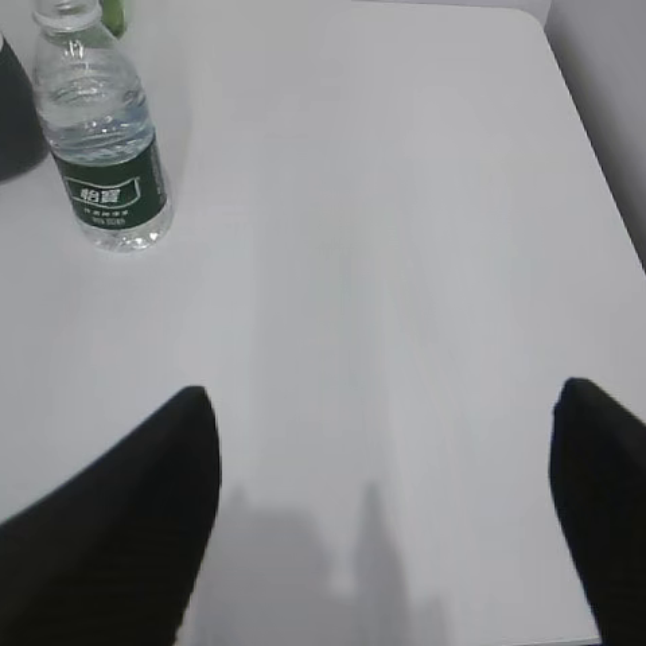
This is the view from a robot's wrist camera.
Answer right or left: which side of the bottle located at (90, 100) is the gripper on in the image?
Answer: Right
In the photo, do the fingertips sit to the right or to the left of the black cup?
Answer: Right
